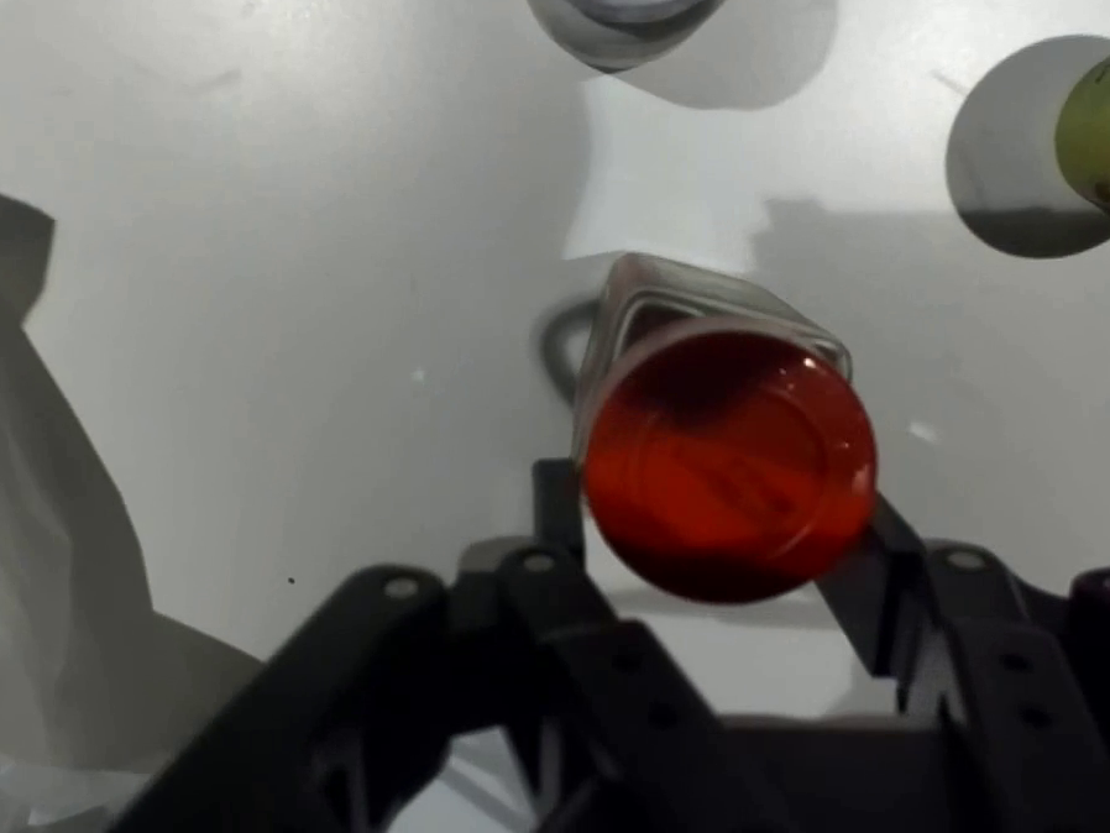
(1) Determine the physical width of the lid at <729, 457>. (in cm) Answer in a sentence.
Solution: The lid at <729, 457> measures 4.3 cm across.
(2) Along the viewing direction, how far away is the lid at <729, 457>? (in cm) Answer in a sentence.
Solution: The distance between the camera and the lid at <729, 457> comes out to 13.6 cm.
